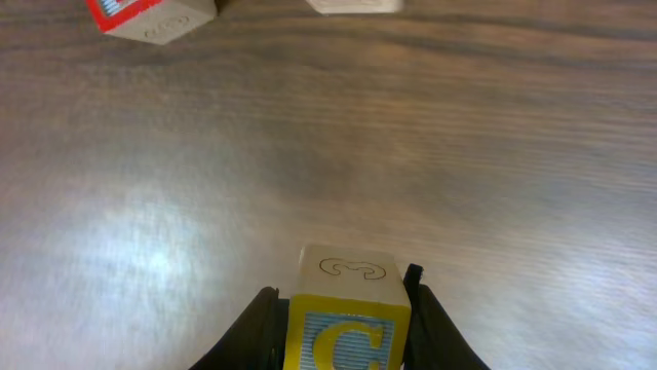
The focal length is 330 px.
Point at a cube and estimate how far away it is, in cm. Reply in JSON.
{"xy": [350, 304], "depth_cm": 7.8}
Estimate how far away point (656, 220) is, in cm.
12.2
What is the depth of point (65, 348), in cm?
20.8
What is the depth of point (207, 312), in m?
0.177
